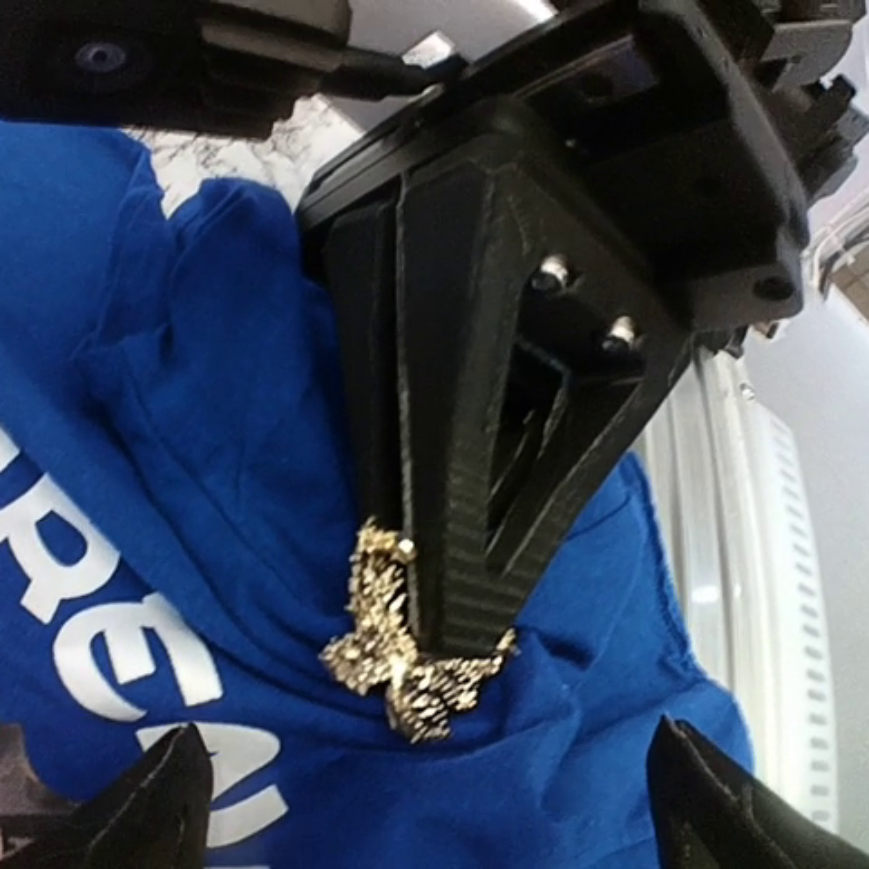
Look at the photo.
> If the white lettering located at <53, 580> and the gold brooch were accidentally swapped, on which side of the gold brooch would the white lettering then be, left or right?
right
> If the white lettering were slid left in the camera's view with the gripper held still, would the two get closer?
no
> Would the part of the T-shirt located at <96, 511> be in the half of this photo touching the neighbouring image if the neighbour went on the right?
no
